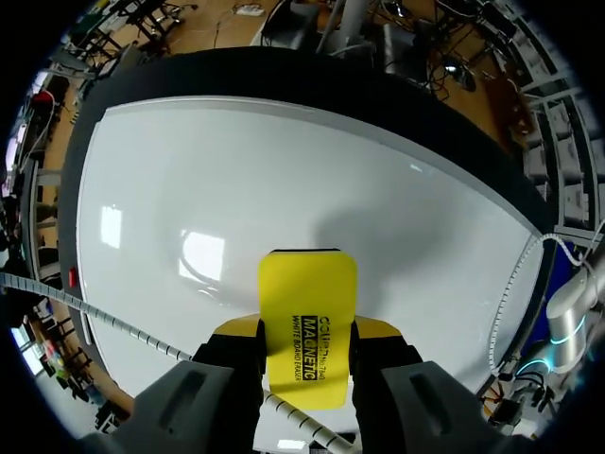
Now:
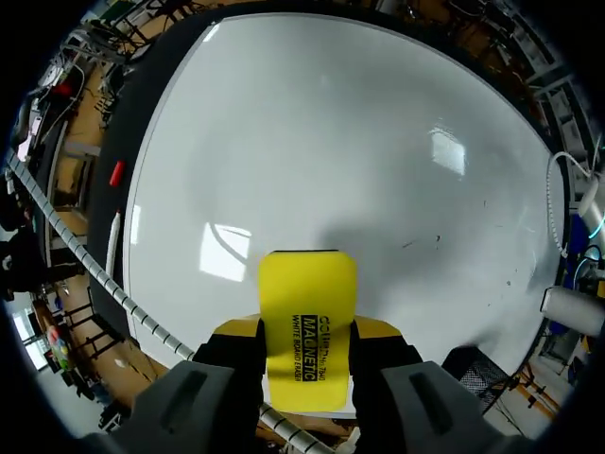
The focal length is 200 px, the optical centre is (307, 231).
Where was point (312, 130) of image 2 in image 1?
[159, 304]
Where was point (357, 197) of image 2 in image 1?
hidden
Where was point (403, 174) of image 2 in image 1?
hidden
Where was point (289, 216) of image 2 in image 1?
[166, 355]
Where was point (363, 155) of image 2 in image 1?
[197, 331]
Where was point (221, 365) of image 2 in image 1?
on the gripper
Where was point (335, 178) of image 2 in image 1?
[182, 342]
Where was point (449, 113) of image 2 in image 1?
hidden
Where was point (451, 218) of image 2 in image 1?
hidden
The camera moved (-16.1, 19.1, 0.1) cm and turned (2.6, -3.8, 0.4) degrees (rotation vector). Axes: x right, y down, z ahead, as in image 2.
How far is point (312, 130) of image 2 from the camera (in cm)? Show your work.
Match in image 1: (159, 304)
Lens distortion: too large to triangulate
Depth by eye ≈ 17.6 cm
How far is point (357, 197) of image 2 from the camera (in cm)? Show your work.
Match in image 1: hidden, so can't triangulate
Depth by eye ≈ 17.9 cm
